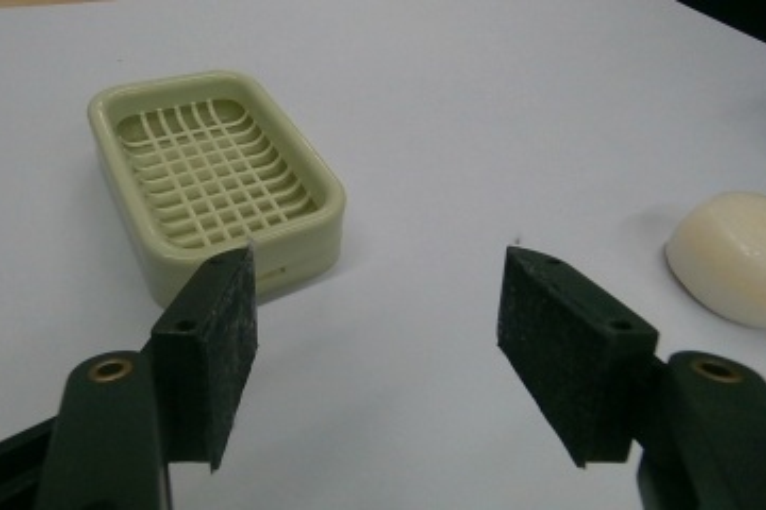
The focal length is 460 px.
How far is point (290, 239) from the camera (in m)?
0.179
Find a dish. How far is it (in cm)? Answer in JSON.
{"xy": [305, 249], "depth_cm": 18.7}
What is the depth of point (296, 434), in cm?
15.8
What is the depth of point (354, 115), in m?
0.291
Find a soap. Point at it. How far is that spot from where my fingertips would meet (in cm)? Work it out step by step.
Where the fingertips would meet: at (369, 285), depth ≈ 11.4 cm
Soap: at (737, 260), depth ≈ 20.3 cm
Ahead = object depth − fingertip depth = 20.3 − 11.4 = 8.9 cm
Right of the fingertips ≈ 17.1 cm
Down from the fingertips ≈ -0.5 cm
Total distance = √(ahead² + right² + down²) = √(8.9² + 17.1² + (-0.5)²) = 19.3 cm
